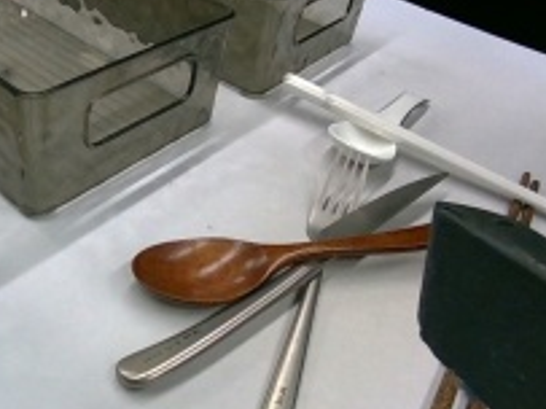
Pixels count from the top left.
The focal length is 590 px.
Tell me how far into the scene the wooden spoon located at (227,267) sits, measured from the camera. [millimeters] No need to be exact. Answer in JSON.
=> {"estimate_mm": 271}
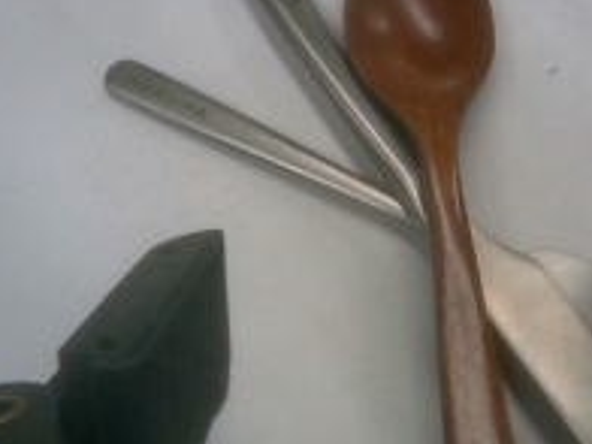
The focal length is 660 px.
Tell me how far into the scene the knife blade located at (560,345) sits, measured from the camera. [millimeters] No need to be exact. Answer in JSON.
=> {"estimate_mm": 144}
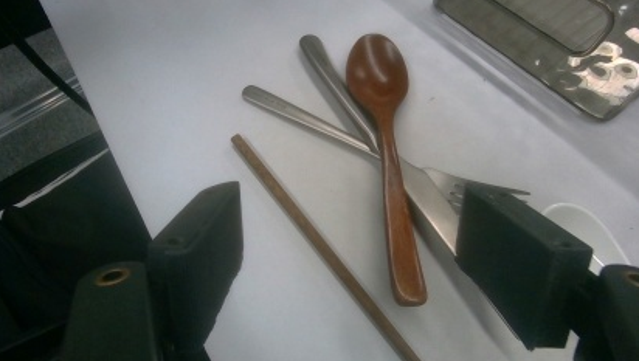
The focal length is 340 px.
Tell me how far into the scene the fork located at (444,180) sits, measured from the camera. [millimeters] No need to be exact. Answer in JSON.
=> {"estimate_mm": 200}
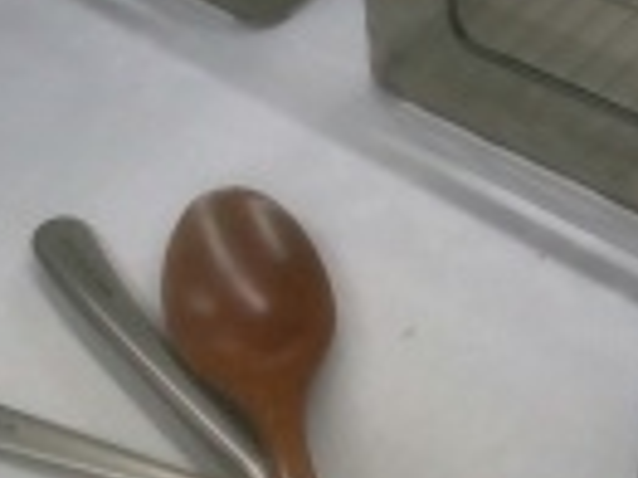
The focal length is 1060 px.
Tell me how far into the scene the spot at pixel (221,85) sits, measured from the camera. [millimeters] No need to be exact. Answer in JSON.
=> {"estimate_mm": 332}
